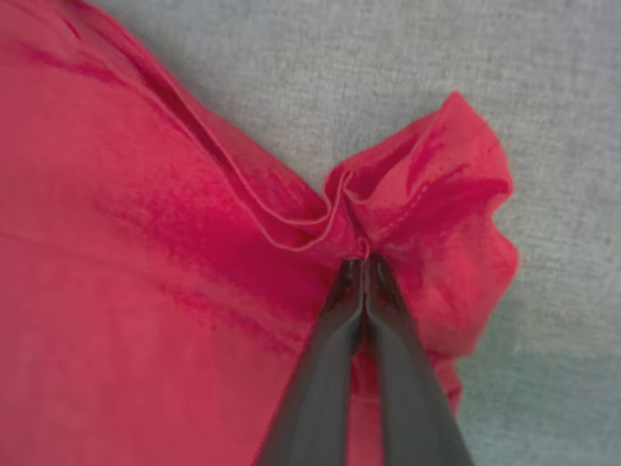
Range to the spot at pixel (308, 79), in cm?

Estimated at 8.3 cm.

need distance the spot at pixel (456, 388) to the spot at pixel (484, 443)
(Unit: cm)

It's about 2.2 cm.

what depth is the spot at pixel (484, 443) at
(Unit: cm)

I'd estimate 9.2 cm.

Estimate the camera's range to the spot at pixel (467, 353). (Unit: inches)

About 3.4 in.

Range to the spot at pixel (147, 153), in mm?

Roughly 104 mm.

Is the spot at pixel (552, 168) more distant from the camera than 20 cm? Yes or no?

no

